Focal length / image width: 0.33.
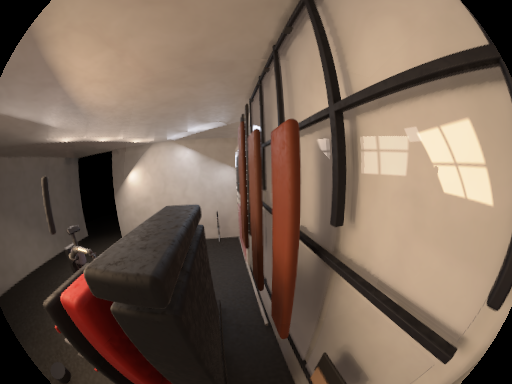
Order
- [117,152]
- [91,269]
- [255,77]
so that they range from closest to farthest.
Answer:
[91,269]
[255,77]
[117,152]

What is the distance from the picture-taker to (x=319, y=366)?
435mm

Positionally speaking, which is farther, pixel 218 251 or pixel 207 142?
pixel 207 142

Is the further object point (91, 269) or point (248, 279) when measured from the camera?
point (248, 279)

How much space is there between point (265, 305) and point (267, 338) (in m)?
0.583

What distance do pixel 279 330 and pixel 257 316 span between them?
5.627ft

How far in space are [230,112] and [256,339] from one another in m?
3.313

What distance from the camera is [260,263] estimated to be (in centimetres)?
117.6

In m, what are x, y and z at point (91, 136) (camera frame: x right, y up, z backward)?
(-3.409, 1.150, -2.174)

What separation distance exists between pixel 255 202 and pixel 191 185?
3.990m

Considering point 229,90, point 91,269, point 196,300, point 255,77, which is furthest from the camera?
point 229,90

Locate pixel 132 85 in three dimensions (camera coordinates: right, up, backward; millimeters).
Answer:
(-1241, 1070, -1135)

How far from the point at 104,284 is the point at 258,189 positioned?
983 millimetres

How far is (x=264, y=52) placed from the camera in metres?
1.005

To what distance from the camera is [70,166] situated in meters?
3.303

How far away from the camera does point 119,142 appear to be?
3.288 m

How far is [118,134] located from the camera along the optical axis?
261.7 cm

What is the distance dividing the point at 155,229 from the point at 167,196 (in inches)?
166.59

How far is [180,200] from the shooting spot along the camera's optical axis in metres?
4.634

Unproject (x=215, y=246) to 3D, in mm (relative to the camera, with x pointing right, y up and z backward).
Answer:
(-1116, -1502, -4405)

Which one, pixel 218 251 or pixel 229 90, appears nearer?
pixel 229 90

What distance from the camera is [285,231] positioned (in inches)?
23.01

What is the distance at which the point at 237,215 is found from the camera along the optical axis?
5.030 meters
